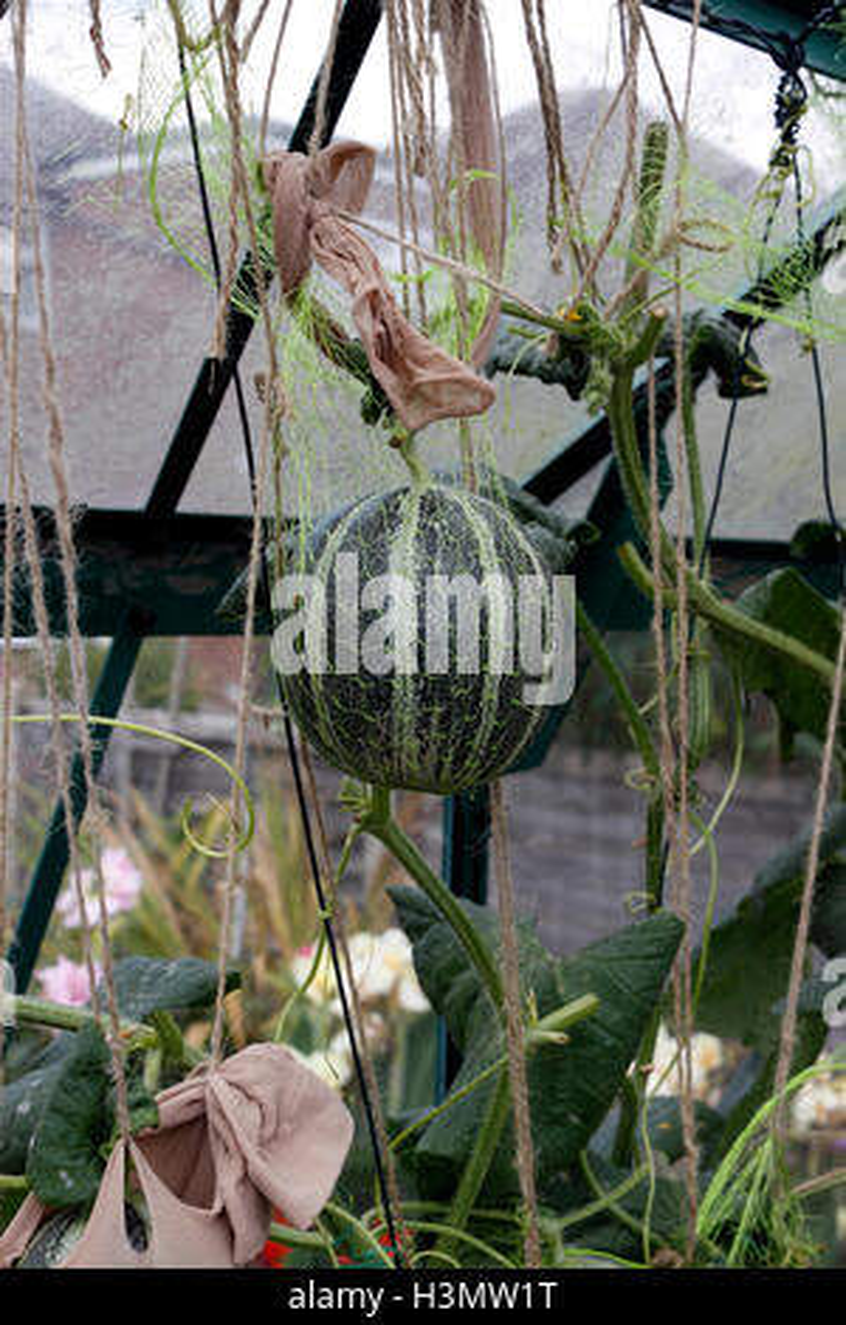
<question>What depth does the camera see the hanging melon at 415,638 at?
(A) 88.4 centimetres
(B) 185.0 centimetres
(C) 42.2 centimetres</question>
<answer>A</answer>
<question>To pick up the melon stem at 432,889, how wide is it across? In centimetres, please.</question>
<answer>1.1 centimetres</answer>
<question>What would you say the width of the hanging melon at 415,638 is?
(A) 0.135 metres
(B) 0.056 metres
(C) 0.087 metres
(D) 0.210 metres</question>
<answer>A</answer>
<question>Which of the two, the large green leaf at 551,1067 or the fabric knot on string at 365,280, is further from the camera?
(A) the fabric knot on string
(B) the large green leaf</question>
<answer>B</answer>
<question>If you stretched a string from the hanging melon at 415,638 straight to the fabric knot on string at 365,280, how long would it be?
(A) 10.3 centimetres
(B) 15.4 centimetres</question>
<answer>B</answer>
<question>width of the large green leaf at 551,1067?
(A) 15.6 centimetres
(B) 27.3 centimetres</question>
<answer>A</answer>
